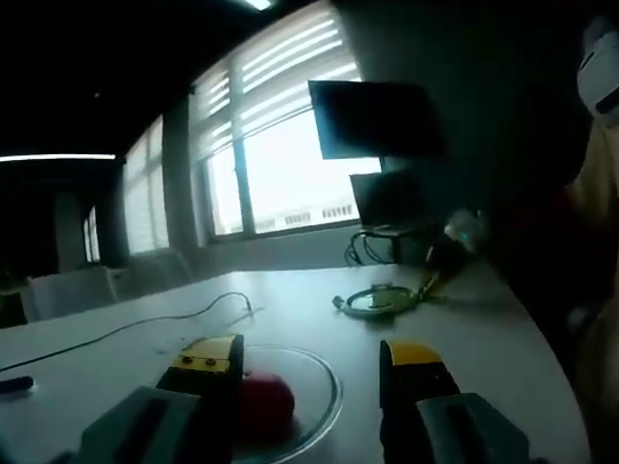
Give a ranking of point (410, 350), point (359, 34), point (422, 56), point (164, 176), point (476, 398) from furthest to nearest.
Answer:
point (164, 176), point (359, 34), point (422, 56), point (410, 350), point (476, 398)

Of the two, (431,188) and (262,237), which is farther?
(262,237)

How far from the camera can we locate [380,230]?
908 mm

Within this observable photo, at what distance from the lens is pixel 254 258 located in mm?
1850

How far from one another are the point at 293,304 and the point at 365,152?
0.651 metres

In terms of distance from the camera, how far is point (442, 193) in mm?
1053

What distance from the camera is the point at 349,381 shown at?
0.239 meters

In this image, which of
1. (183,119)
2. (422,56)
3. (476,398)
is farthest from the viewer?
(183,119)

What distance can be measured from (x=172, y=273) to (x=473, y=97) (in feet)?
10.404

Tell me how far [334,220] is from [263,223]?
589mm

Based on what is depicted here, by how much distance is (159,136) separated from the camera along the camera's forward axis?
8.307 ft

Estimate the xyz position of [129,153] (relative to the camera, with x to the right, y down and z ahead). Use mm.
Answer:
(-3067, -1362, 3153)

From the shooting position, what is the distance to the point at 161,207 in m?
2.564

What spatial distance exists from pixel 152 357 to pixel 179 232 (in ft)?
7.525

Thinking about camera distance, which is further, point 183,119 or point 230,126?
point 183,119

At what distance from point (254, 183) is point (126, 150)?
10.853 ft

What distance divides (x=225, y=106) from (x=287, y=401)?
7.452 ft

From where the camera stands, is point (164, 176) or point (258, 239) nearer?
point (258, 239)

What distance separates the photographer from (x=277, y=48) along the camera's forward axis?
1568 millimetres

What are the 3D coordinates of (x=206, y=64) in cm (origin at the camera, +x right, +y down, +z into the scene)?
(-106.8, -177.7, 193.3)

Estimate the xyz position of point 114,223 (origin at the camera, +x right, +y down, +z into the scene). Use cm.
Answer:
(-385.5, -18.3, 366.8)

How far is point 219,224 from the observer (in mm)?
2120

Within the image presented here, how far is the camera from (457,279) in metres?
0.512
